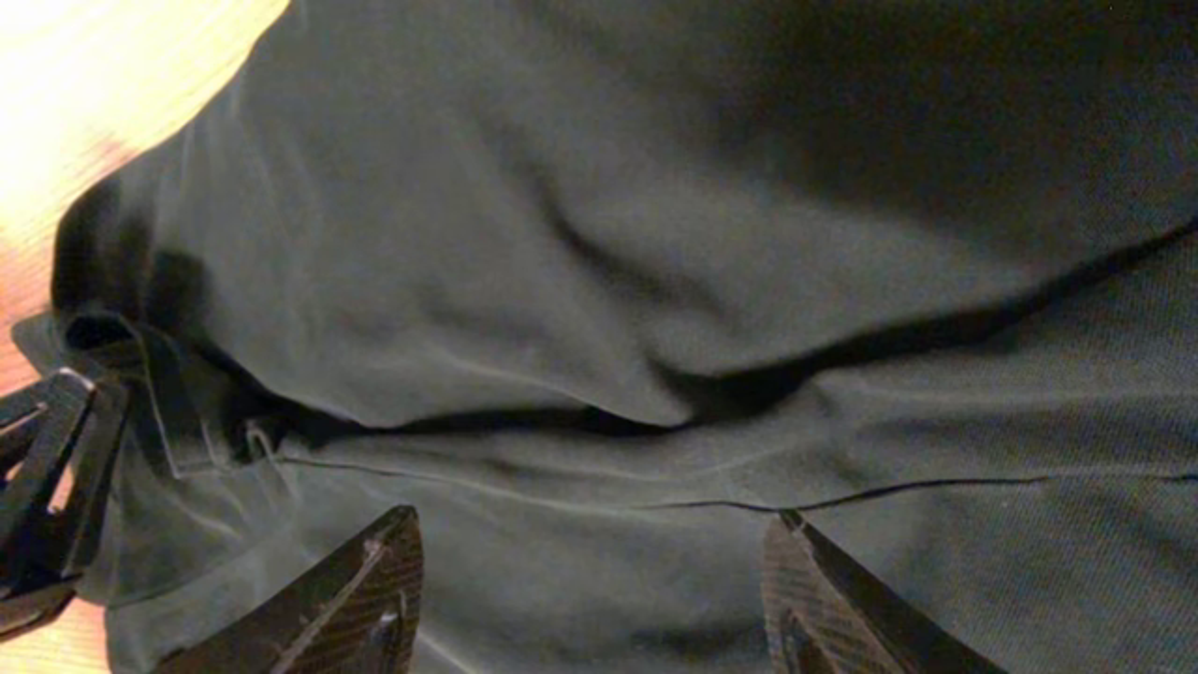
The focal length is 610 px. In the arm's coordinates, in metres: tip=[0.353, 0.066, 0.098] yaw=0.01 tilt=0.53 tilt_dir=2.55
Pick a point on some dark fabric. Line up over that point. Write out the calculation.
Dark fabric: pixel (650, 270)
Spot straight below the gripper: (736, 411)
Error right in the picture ≈ -0.027 m
Error up in the picture ≈ 0.041 m
Picture right, in the arm's axes = (cos(yaw), sin(yaw)) = (cos(0.01), sin(0.01)) = (1.000, 0.010)
Picture up, in the arm's axes = (-sin(yaw), cos(yaw)) = (-0.010, 1.000)
Move = error right × picture right + error up × picture up = -0.027 × (1.000, 0.010) + 0.041 × (-0.010, 1.000) = (-0.027, 0.041) m
New position = tip + move = (0.353, 0.066) + (-0.027, 0.041) = (0.326, 0.107) m
Length of the move = √((-0.027)² + 0.041²) = 0.049 m
Lined up before the move (within 0.02 m)? 0.049 ≥ 0.02, so no
